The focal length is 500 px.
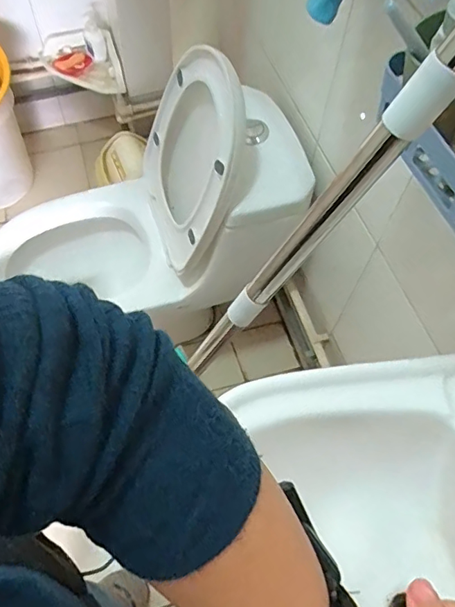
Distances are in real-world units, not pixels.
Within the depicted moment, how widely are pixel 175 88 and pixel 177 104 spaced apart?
30 millimetres

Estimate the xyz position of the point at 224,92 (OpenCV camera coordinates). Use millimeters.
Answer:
(-6, -342, 797)

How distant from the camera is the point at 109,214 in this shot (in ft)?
4.103

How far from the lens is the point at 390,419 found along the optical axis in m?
0.549

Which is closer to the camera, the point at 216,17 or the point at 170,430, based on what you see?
the point at 170,430

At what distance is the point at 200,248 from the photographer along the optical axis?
95.0cm

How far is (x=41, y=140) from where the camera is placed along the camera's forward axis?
184.4 cm

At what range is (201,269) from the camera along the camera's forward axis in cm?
101.6

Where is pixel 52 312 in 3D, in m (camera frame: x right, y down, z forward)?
(-0.057, 0.003, 0.157)

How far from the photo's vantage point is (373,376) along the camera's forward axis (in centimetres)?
55.7

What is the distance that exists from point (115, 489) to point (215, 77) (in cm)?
77.7

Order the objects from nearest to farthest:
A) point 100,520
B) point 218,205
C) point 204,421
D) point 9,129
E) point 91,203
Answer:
point 100,520 < point 204,421 < point 218,205 < point 91,203 < point 9,129

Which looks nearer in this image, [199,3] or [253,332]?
[199,3]

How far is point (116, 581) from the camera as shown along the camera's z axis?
3.619ft

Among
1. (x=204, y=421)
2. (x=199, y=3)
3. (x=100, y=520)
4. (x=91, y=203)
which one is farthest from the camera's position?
(x=91, y=203)

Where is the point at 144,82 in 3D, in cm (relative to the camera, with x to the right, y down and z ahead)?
(-26.3, -69.8, 152.1)

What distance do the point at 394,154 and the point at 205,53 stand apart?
0.635 m

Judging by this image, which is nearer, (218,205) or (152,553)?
(152,553)

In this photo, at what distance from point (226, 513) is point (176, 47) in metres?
1.216

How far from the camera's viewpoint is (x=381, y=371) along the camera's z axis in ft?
1.847

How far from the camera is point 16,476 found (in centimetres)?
13.9

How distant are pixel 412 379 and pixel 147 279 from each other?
27.20 inches

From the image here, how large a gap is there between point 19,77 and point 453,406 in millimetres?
1618
